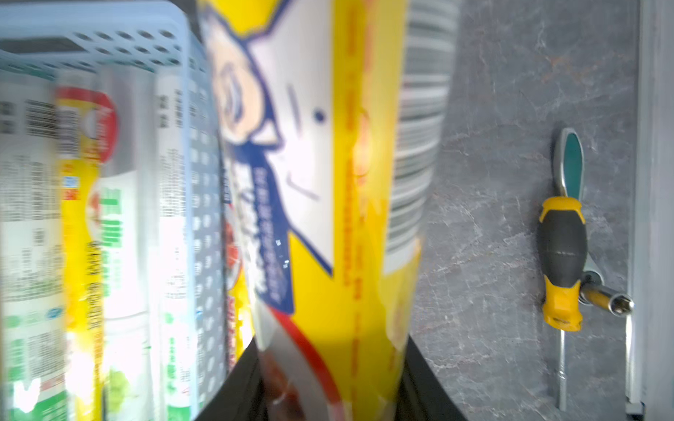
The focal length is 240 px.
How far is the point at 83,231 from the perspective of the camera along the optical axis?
0.645 ft

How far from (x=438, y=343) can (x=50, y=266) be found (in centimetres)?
35.0

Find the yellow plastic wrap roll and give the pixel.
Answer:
[318,201]

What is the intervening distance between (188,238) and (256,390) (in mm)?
132

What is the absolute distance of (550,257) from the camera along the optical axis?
0.222 metres

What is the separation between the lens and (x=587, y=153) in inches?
9.53

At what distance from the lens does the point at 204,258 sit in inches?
7.09

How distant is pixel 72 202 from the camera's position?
0.635 ft

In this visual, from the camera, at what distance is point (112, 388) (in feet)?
0.632

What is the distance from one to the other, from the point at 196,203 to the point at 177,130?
0.062 m

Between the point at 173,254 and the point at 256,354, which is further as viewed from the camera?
the point at 173,254

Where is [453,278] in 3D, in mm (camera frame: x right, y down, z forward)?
(112, 61, 244)

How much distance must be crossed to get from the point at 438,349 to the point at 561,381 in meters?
0.124

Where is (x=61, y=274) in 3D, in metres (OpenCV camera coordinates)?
(-0.232, 0.050, 0.199)

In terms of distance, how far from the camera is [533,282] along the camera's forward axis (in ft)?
0.810

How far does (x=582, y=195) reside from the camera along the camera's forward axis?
9.60 inches

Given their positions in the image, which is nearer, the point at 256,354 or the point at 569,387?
the point at 256,354

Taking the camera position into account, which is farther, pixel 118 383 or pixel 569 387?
pixel 569 387
